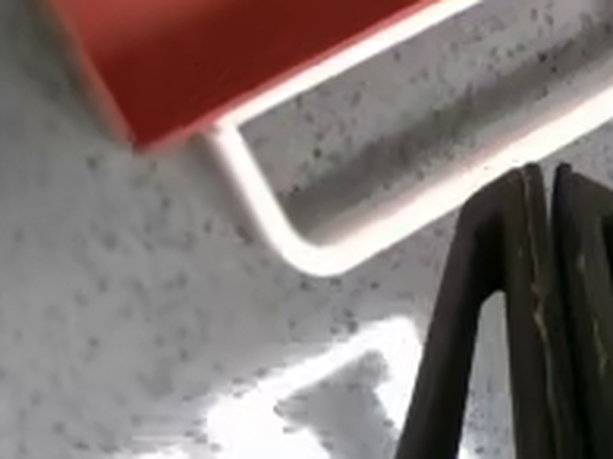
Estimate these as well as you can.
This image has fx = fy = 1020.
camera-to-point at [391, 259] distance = 31.6 cm
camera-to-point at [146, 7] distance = 29.5 cm
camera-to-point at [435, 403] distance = 9.0 cm
